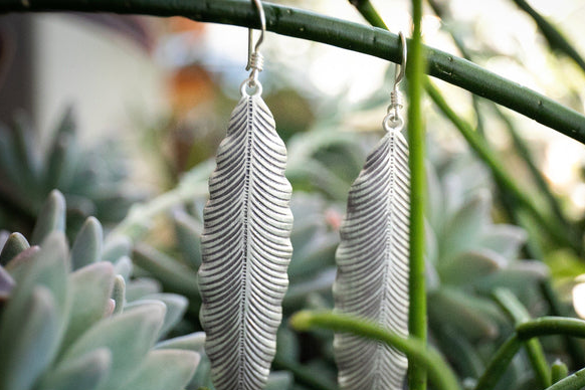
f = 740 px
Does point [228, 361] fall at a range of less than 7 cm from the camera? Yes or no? No.
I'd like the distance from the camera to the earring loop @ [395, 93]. Looks like 11.3 cm.
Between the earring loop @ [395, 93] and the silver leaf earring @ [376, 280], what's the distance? 2.9 cm
